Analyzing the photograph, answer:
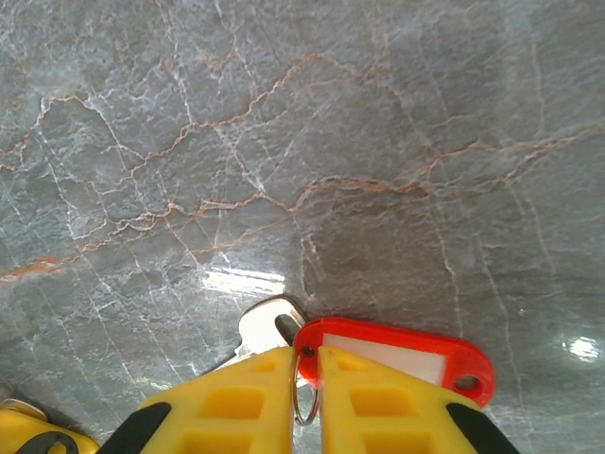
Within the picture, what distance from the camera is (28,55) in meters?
0.094

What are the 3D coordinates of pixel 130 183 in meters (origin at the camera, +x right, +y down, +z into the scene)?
(-0.047, -0.011, 0.098)

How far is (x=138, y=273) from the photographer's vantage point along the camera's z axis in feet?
0.352

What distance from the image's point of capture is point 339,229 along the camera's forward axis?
86mm

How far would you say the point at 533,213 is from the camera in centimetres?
7.4

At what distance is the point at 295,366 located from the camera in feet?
0.299

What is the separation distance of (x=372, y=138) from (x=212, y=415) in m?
0.063

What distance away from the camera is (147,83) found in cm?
8.8

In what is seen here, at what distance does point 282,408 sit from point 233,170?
5.3 cm

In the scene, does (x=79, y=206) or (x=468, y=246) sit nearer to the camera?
(x=468, y=246)

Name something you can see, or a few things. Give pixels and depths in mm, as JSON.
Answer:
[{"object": "glossy red-tagged key", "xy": [392, 352], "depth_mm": 90}]

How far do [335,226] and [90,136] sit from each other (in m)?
0.069

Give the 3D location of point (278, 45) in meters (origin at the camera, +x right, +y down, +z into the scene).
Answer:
(-0.006, -0.037, 0.077)

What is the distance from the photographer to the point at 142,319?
113mm

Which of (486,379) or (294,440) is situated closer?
(486,379)

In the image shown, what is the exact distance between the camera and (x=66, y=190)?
0.105m
